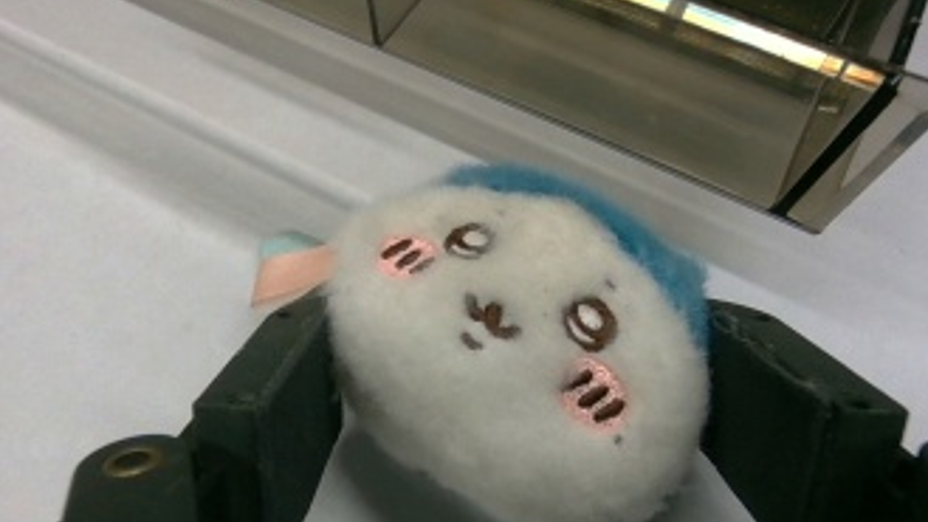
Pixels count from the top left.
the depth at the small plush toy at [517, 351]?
74 mm
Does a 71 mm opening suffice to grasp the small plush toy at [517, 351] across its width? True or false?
true
